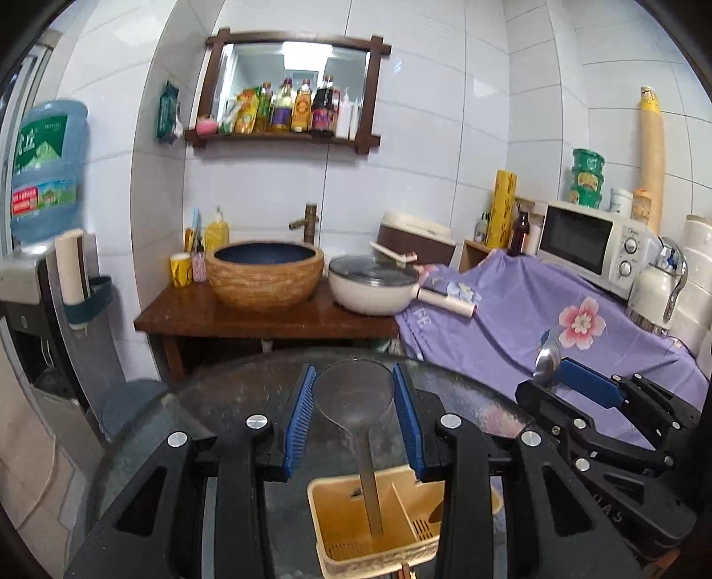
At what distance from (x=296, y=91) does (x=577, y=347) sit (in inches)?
50.05

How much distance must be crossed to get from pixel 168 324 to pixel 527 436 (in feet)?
2.660

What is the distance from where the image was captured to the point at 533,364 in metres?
0.640

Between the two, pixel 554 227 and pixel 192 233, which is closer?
pixel 554 227

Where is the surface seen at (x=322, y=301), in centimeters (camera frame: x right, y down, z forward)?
(-10.5, 0.5, 87.5)

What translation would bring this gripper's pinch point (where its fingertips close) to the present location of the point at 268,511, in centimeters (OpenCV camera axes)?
(-10.9, 23.1, 12.2)

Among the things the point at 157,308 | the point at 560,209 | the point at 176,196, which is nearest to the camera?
the point at 157,308

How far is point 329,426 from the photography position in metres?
0.413

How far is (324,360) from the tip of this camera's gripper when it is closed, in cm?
47.4

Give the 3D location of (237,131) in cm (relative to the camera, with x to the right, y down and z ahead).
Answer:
(-42.7, -61.3, 78.8)

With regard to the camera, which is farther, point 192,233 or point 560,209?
point 192,233

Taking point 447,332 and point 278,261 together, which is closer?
point 447,332

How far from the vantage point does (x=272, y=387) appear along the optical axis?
0.485m

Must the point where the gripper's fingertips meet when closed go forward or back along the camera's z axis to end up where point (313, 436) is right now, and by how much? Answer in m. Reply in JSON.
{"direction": "forward", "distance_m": 0.257}

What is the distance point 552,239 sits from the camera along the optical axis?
82.2 cm

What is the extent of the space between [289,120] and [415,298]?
30.59 inches

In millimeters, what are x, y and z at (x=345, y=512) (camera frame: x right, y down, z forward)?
(-9, 193, 192)

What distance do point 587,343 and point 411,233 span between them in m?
0.681

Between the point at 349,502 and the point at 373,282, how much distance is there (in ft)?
1.955

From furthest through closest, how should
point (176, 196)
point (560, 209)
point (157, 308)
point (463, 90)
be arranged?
point (463, 90), point (176, 196), point (560, 209), point (157, 308)

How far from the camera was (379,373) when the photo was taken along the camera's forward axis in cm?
11.9

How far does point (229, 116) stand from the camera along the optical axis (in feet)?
2.475

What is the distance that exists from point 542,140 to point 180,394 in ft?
5.031

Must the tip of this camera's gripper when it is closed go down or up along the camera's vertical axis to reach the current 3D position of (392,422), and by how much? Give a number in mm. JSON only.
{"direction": "down", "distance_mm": 176}

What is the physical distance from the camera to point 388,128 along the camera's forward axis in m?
0.976

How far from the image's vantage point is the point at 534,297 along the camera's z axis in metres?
0.791

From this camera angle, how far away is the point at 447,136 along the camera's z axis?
102.8cm
